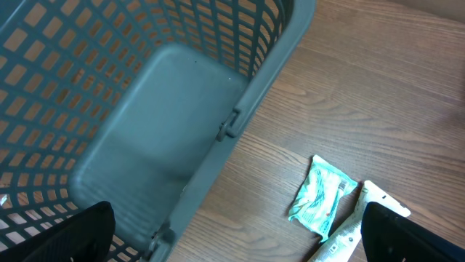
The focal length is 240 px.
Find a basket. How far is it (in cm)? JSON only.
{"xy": [138, 77], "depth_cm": 46.8}
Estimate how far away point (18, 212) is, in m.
0.32
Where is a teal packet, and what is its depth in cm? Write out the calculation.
Pixel: (328, 184)
Edge pixels: (305, 225), (336, 168)
Size in the image = sqrt((336 - 305)**2 + (225 - 168)**2) = 65 px
Physical size ~ 11.5 cm
Depth = focal length * physical size / size in the image = 240 * 11.5 / 65 = 42.5 cm
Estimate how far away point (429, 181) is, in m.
0.42
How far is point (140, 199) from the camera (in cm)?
43.6
